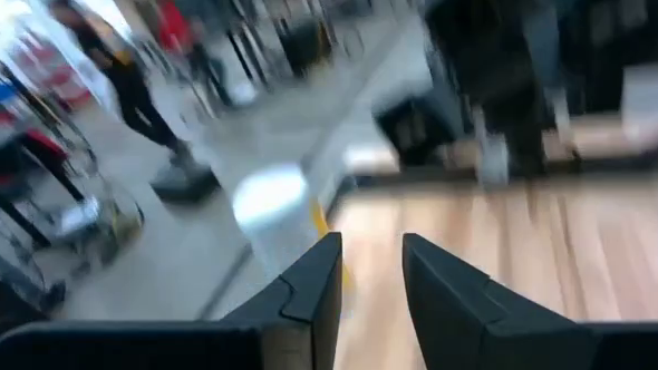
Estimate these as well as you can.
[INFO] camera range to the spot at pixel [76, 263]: 285.0 centimetres
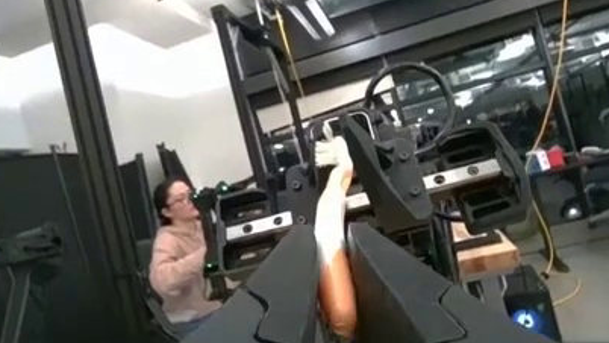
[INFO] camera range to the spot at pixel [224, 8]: 175.1 centimetres
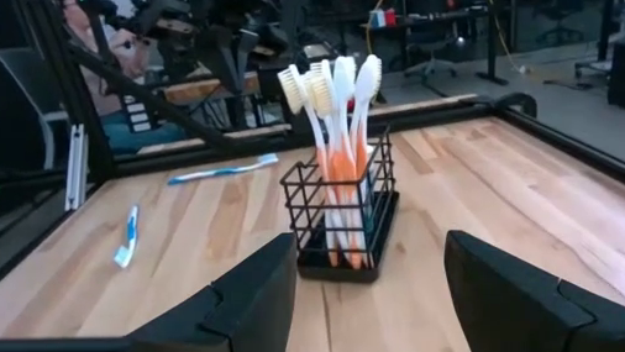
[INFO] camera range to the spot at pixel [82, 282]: 44.3 centimetres
